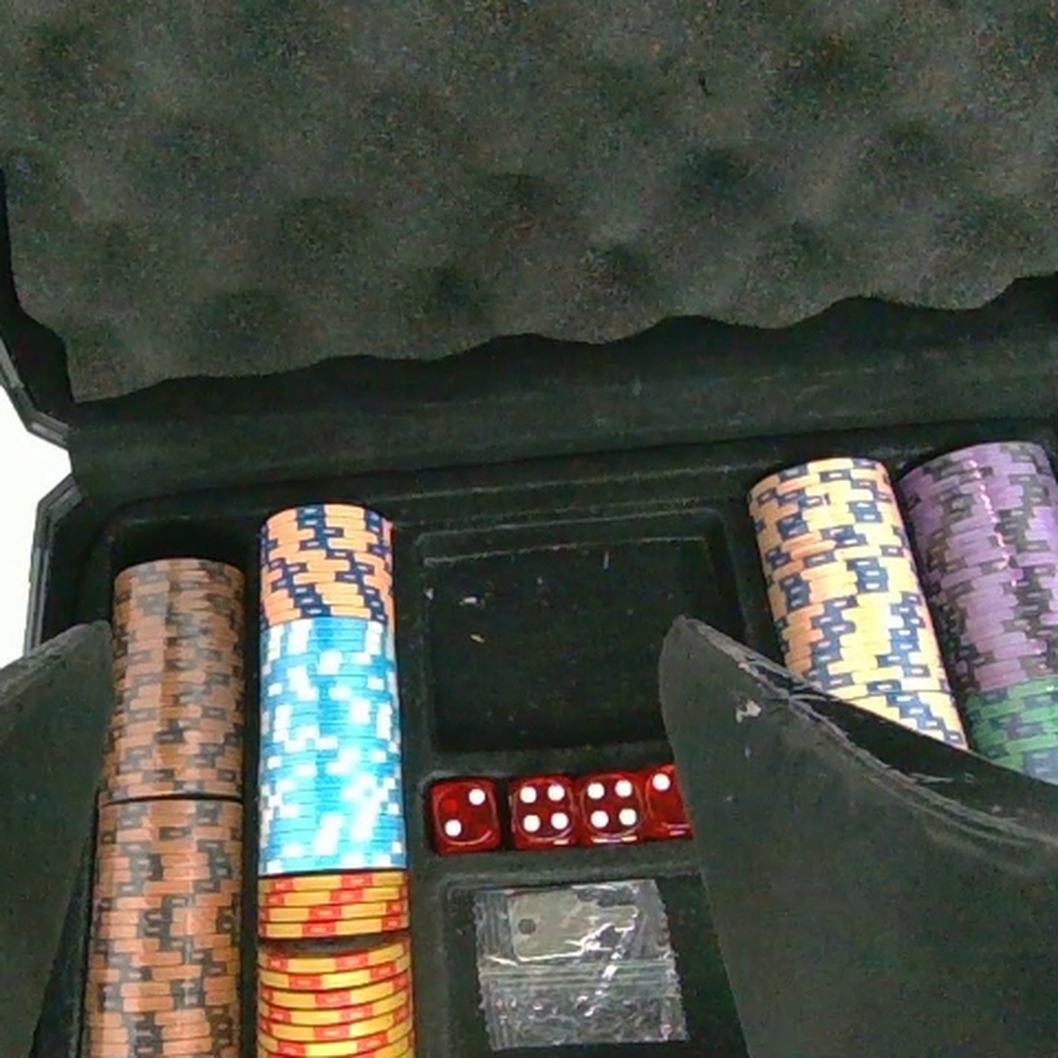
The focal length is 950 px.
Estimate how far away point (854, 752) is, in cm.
9.1
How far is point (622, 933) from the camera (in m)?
0.259
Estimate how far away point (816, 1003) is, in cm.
9.5
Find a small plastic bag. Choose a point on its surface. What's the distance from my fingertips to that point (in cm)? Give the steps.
Where the fingertips would meet: at (382, 652), depth ≈ 14.9 cm
Small plastic bag: at (576, 964), depth ≈ 25.7 cm
Forward = object depth - fingertip depth = 25.7 - 14.9 = 10.8 cm
Right of the fingertips ≈ 5.2 cm
Down from the fingertips ≈ 9.9 cm
Straight-line distance = sqrt(forward^2 + right^2 + down^2) = sqrt(10.8^2 + 5.2^2 + 9.9^2) = 15.5 cm
